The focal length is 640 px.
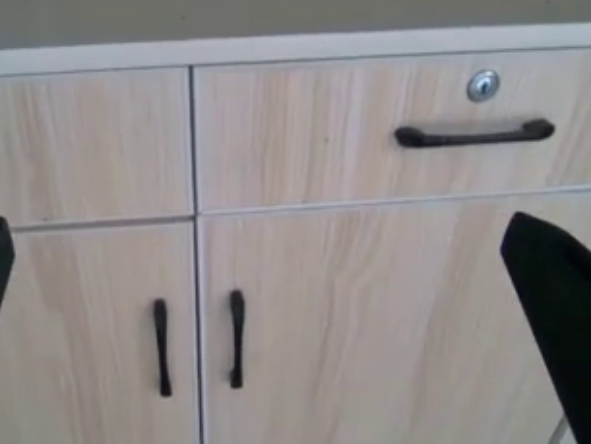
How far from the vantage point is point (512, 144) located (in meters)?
0.57

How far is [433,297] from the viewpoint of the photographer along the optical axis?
0.67 meters

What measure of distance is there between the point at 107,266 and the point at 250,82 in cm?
20.7

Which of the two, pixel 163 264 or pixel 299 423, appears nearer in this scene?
pixel 163 264

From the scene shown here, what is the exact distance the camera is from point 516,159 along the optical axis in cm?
58.2

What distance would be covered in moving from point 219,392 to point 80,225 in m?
0.26

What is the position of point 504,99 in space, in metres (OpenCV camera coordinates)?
(0.164, -0.096, 0.540)

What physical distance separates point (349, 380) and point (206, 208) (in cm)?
29.6

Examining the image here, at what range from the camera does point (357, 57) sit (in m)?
0.48

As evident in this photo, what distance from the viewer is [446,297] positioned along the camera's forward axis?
673 millimetres

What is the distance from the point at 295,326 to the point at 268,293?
0.06 m

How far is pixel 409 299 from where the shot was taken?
2.175 feet

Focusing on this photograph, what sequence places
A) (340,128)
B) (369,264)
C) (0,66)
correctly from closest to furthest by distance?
(0,66) → (340,128) → (369,264)

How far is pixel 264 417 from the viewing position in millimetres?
722

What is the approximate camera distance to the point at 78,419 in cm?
65.7

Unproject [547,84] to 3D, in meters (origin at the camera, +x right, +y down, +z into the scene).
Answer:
(0.197, -0.108, 0.542)

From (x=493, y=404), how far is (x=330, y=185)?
1.343ft

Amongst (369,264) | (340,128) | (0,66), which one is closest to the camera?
(0,66)

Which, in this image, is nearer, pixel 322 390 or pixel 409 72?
pixel 409 72

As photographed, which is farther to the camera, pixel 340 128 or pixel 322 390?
pixel 322 390

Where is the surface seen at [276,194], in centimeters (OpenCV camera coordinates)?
(-1.8, -2.2, 54.3)

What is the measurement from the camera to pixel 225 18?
1.601ft

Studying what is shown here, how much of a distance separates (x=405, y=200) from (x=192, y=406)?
315 millimetres
